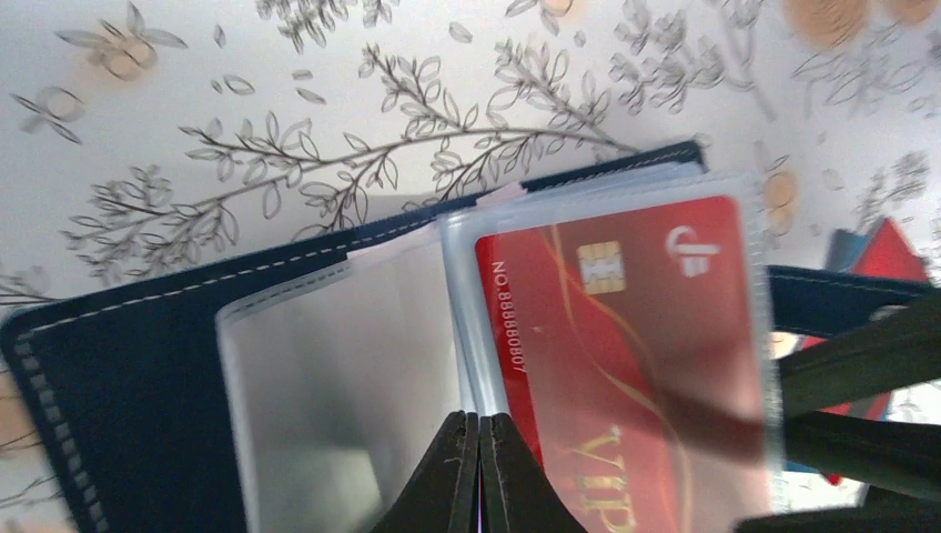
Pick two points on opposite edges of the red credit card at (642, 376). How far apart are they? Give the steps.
True size ≈ 5.3 cm
Opposite edges: (508, 400), (754, 357)
Size in the image = √((754 − 508)² + (400 − 357)²) = 250 px
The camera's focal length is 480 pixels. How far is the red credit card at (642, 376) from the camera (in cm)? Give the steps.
Depth = focal length × true size / size in the image = 480 × 5.3 / 250 = 10.2 cm
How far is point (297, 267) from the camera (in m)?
0.105
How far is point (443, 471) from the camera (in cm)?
6.9
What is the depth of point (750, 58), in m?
0.141
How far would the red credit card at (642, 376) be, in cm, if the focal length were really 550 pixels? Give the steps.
Depth = focal length × true size / size in the image = 550 × 5.3 / 250 = 11.7 cm
